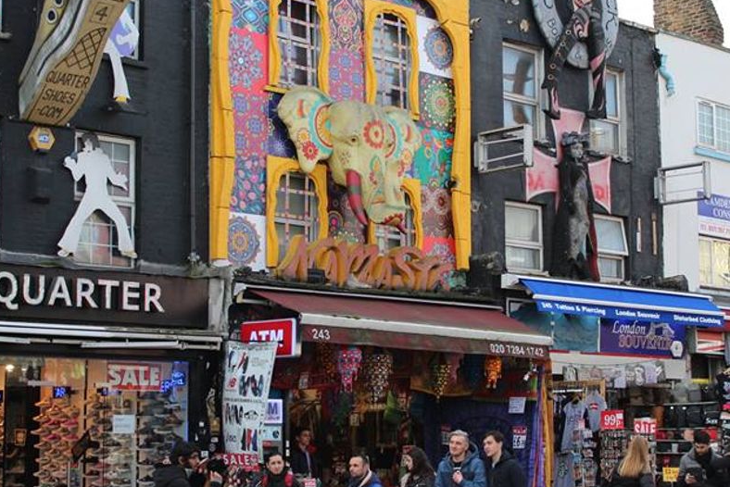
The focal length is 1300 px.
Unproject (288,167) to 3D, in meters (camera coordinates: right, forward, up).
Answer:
(-1.01, 17.32, 1.01)

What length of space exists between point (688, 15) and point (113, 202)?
14.6 meters

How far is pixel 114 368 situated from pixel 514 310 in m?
6.53

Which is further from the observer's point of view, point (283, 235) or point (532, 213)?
point (532, 213)

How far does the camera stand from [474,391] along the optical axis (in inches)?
722

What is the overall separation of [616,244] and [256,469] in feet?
30.7

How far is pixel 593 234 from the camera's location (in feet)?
69.3

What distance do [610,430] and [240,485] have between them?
580 centimetres

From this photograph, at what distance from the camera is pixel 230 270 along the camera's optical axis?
16.2 meters

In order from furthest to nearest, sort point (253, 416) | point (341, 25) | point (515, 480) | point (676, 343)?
1. point (676, 343)
2. point (341, 25)
3. point (253, 416)
4. point (515, 480)

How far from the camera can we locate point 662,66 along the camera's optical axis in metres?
23.0

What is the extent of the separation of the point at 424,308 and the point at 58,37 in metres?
6.36

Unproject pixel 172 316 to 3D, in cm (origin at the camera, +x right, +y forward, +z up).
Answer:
(-231, 1572, -87)

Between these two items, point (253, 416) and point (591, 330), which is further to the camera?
point (591, 330)

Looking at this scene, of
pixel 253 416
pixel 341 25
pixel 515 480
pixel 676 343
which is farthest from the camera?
pixel 676 343

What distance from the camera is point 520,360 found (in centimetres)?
1819

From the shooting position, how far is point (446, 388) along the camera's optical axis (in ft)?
58.6

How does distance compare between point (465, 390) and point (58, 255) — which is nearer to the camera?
point (58, 255)

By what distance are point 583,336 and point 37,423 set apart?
8.67 meters

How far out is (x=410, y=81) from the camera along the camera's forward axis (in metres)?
19.0

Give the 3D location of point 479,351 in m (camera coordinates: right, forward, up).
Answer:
(1.48, 16.79, -1.39)

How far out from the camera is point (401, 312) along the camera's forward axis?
1705 cm

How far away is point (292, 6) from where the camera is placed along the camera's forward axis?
58.3ft
